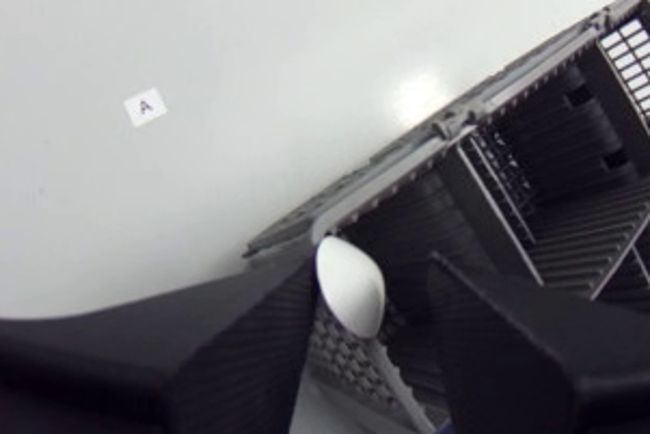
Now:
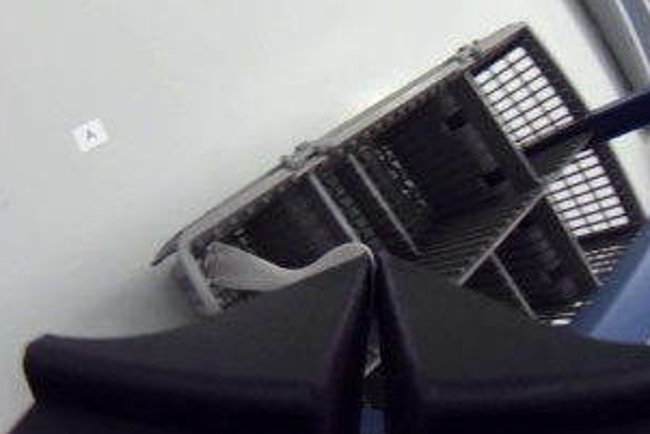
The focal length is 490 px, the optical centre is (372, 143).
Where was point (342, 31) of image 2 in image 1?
out of view
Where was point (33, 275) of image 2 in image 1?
[77, 271]
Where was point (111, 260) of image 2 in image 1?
[171, 252]
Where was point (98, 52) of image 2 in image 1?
[153, 13]
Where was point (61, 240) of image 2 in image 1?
[111, 230]
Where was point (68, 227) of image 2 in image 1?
[119, 215]
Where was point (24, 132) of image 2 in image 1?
[66, 104]
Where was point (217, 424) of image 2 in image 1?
on the gripper
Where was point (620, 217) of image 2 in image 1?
out of view
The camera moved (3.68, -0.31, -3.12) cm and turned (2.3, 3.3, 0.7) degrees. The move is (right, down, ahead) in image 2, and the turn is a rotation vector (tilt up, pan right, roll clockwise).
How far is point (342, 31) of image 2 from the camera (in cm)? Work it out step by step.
In image 1: out of view, so can't triangulate
Depth by eye ~ 35.0 cm
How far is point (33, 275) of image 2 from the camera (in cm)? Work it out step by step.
In image 1: (77, 271)
Lens distortion: too large to triangulate
Depth by eye ~ 20.9 cm
